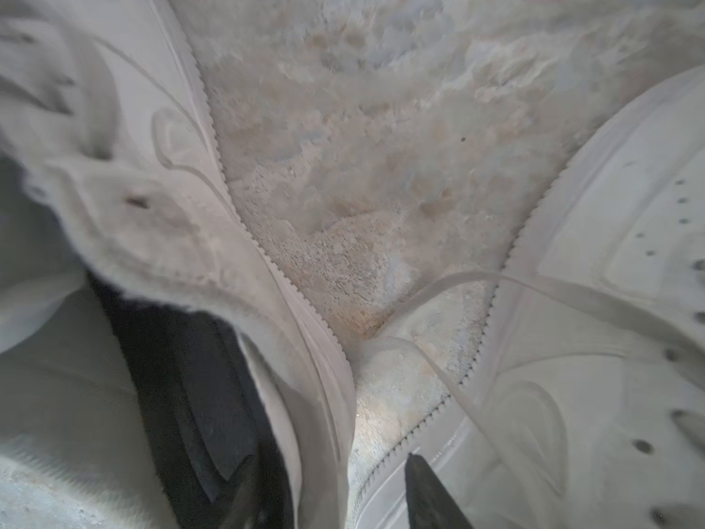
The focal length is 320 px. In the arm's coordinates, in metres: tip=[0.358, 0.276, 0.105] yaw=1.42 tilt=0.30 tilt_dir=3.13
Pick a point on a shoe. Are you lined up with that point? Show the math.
Shoe: at (691, 221)
Spot straight below the gripper: (340, 360)
Gap right in the picture ≈ 0.109 m
Gap up in the picture ≈ 0.070 m
Picture right, in the arm's axes = (cos(yaw), sin(yaw)) = (cos(1.42), sin(1.42)) = (0.150, 0.989)
Picture up, in the arm's axes = (-sin(yaw), cos(yaw)) = (-0.989, 0.150)
Move = gap right × picture right + gap up × picture up = 0.109 × (0.150, 0.989) + 0.070 × (-0.989, 0.150) = (-0.053, 0.118) m
New position = tip + move = (0.358, 0.276) + (-0.053, 0.118) = (0.305, 0.394) m
Length of the move = √((-0.053)² + 0.118²) = 0.129 m
Lined up (within 0.02 m)? 0.129 ≥ 0.02, so no
